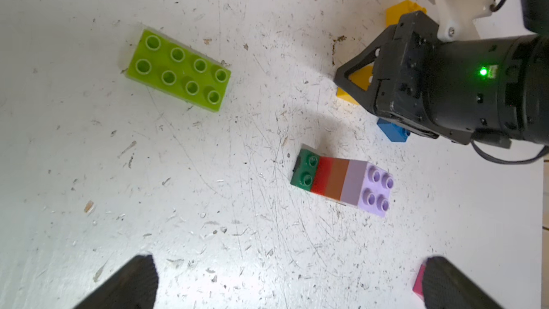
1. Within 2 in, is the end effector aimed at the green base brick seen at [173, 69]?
No
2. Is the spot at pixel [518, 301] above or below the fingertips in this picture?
Below
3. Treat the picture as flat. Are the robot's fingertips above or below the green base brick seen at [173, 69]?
Below
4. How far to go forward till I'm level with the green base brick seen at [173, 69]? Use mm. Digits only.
119
